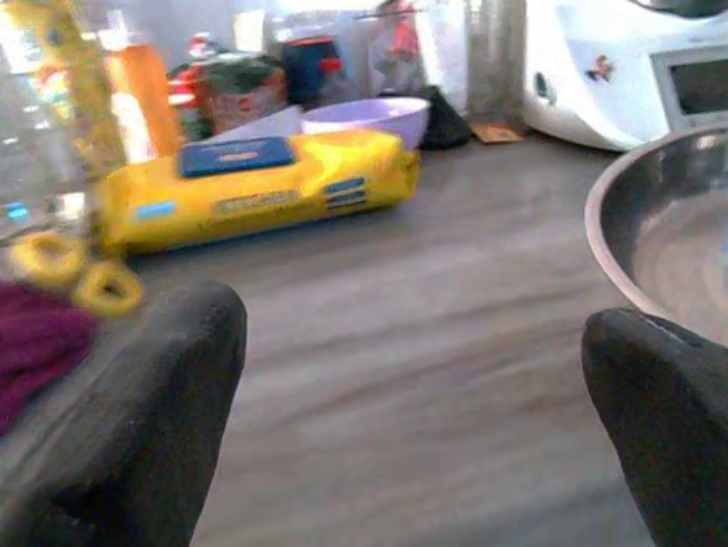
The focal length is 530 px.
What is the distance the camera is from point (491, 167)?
0.52 meters

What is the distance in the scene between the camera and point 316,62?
0.64 metres

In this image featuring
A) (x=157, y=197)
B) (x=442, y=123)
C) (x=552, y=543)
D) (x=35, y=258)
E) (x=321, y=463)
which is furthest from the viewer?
(x=442, y=123)

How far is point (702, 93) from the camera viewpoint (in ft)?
1.51

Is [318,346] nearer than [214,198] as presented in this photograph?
Yes

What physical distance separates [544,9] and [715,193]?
351 mm

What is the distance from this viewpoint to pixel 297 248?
398 mm

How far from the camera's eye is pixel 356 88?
0.66 meters

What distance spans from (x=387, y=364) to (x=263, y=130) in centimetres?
39.5

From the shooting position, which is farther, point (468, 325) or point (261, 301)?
point (261, 301)

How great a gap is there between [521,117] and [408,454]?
0.52 meters

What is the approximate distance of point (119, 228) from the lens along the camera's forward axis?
1.253 feet

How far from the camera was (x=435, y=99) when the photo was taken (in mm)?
640

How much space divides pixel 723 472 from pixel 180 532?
0.07 meters

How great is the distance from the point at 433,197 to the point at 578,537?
1.110 feet

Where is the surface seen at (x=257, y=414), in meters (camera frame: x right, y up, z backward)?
(-0.047, -0.062, -0.235)

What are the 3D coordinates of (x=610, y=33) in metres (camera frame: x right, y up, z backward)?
(0.225, 0.219, -0.479)

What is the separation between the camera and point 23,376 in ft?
0.85

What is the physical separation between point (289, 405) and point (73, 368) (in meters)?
0.13

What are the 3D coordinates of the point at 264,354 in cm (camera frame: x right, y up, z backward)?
(-5.1, -4.2, -27.7)

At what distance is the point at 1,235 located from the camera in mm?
459

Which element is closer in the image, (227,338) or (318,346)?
(227,338)

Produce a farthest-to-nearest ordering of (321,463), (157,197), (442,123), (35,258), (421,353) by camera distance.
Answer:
(442,123) → (157,197) → (35,258) → (421,353) → (321,463)
